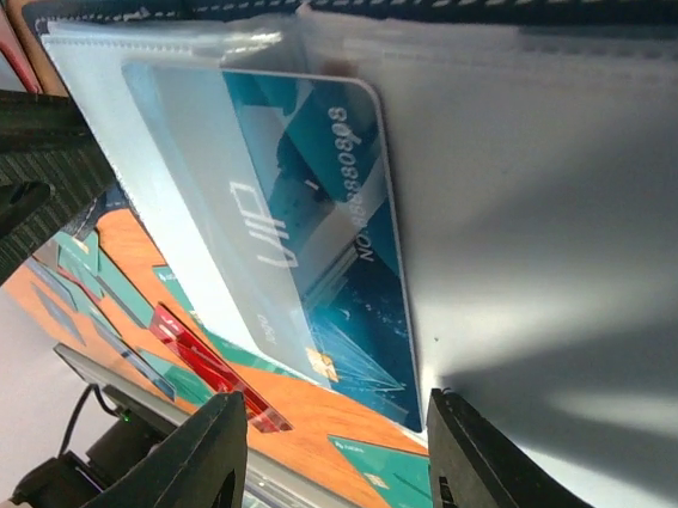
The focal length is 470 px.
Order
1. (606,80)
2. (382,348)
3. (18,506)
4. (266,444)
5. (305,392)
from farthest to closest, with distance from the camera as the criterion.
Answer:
(18,506)
(266,444)
(305,392)
(382,348)
(606,80)

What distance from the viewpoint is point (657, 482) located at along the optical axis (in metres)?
0.07

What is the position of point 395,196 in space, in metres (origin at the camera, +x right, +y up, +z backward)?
(0.008, 0.008, -0.067)

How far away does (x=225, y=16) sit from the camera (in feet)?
0.23

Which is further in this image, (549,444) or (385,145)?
(549,444)

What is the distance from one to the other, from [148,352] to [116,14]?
0.26 metres

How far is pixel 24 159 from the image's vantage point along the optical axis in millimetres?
106

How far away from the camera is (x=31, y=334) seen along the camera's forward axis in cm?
70.9

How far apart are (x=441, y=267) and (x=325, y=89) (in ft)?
0.10

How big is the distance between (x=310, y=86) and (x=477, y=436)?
5.8 cm

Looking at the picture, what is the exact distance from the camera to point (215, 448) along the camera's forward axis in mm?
79

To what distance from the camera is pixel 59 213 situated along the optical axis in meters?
0.12

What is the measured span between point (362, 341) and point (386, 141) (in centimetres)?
4.7

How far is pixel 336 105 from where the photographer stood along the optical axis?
63 millimetres

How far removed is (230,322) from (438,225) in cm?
9.3

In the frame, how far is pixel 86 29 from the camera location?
0.277 ft

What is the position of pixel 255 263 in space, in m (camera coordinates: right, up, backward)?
(-0.019, -0.002, -0.105)

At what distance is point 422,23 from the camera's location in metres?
0.05

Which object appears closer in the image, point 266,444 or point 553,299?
point 553,299

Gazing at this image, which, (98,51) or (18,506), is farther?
(18,506)

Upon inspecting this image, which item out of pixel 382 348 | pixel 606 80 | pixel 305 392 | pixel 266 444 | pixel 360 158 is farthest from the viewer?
pixel 266 444

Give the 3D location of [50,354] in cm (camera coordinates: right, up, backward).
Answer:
(-45.3, -15.8, -73.0)

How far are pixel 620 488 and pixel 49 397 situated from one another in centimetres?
84.3
